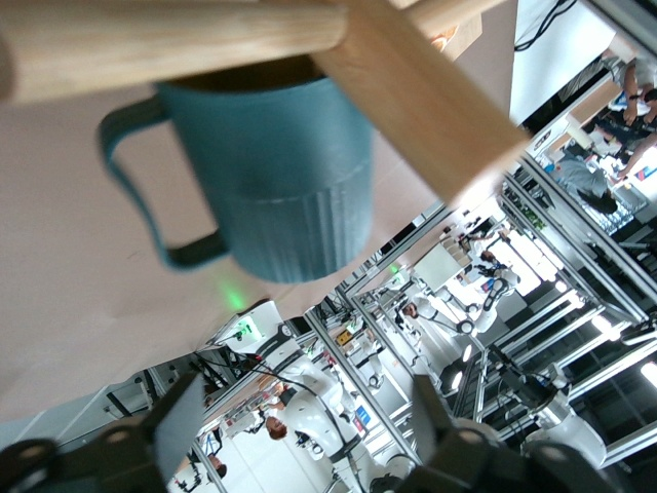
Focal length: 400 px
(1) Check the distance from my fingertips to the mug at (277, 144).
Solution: It's 104 millimeters.
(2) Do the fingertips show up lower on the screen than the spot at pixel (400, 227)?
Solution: Yes.
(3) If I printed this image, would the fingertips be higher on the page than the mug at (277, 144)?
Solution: No.
